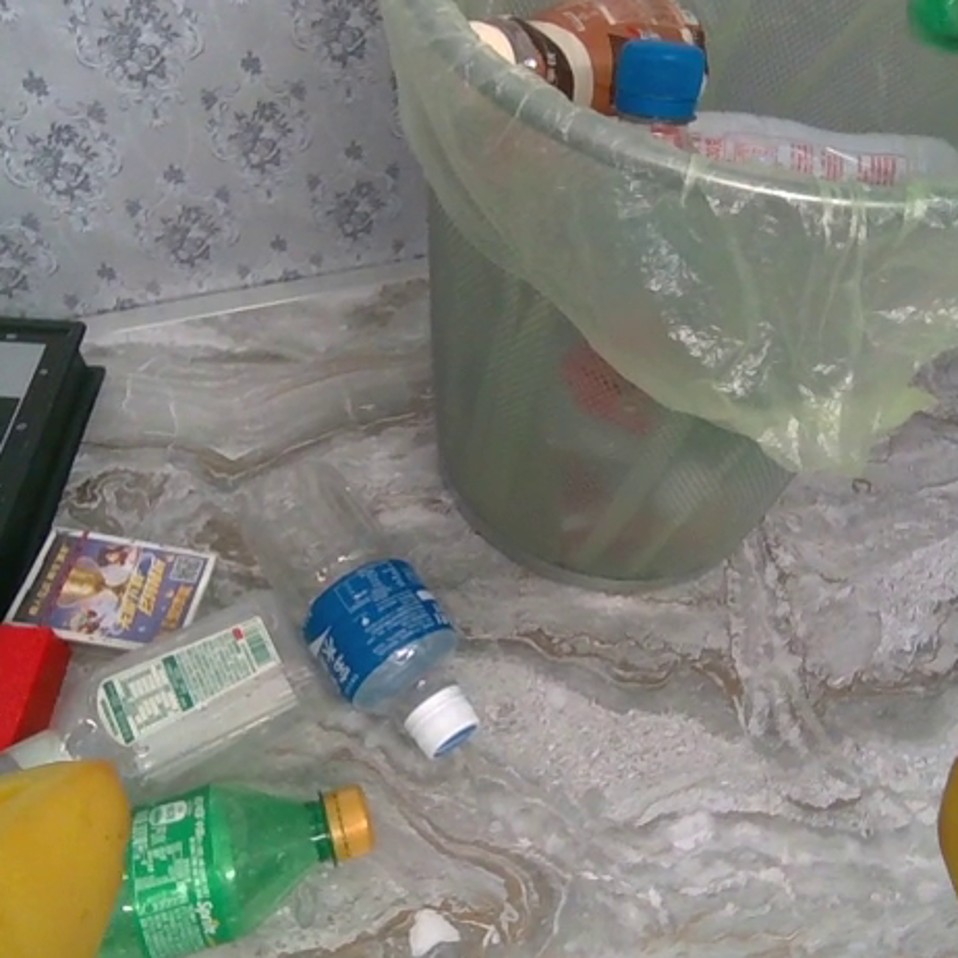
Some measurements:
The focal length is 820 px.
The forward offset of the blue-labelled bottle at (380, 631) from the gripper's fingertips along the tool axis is 24 centimetres.
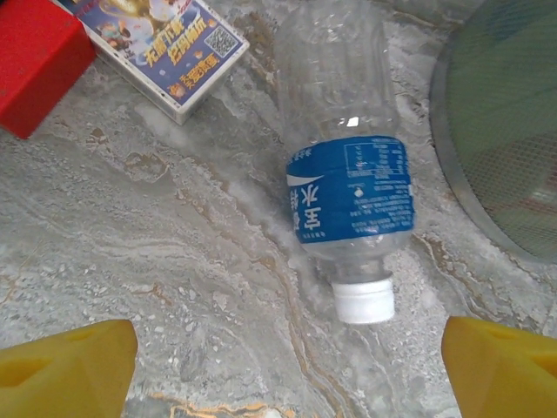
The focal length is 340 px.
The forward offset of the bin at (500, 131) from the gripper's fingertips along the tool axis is 13 centimetres.
